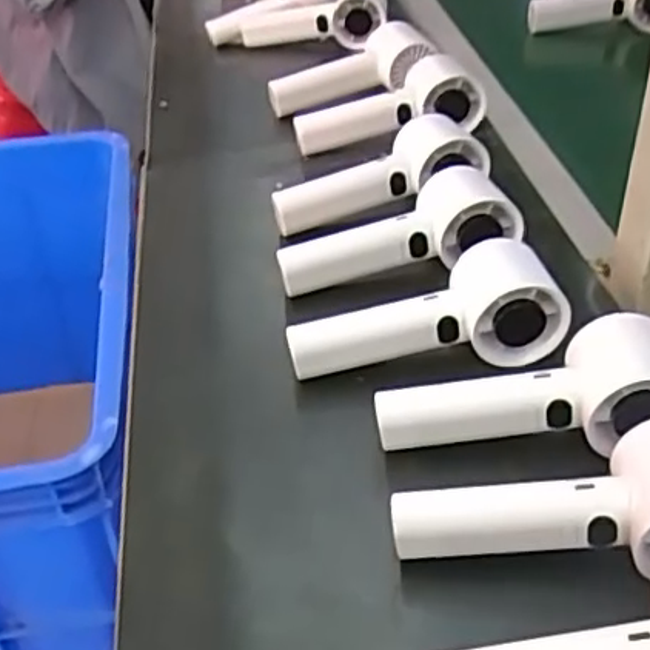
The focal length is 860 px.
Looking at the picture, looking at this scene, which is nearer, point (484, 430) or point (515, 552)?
point (515, 552)

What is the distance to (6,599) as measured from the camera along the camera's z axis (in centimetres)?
62.3

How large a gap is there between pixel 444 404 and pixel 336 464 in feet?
0.216

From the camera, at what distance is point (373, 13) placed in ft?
3.110

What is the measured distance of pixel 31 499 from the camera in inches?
21.53

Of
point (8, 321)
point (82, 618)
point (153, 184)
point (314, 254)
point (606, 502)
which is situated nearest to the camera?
point (606, 502)

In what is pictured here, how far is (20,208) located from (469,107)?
0.500 meters

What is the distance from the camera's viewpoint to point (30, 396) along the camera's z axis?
1122 millimetres

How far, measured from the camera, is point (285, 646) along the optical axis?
1.239 ft

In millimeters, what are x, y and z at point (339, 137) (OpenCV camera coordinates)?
(13, -163, 751)

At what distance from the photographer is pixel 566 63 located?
105.2cm

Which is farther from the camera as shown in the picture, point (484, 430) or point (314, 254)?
point (314, 254)

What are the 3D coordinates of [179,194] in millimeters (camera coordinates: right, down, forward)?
(-129, -115, 763)

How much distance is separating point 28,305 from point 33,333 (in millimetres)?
46

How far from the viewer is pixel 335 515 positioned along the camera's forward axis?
430 mm

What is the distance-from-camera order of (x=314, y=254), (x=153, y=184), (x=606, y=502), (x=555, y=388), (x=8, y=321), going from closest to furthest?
(x=606, y=502) < (x=555, y=388) < (x=314, y=254) < (x=153, y=184) < (x=8, y=321)

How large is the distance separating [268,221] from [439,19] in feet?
1.517

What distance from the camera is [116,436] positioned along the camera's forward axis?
0.568 metres

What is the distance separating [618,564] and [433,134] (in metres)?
0.368

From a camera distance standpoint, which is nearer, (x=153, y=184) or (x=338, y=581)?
(x=338, y=581)

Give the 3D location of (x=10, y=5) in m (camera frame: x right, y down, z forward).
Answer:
(-0.551, -0.558, 1.503)

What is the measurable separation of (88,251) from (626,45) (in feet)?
2.145

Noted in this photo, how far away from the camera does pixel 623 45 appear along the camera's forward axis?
0.996m
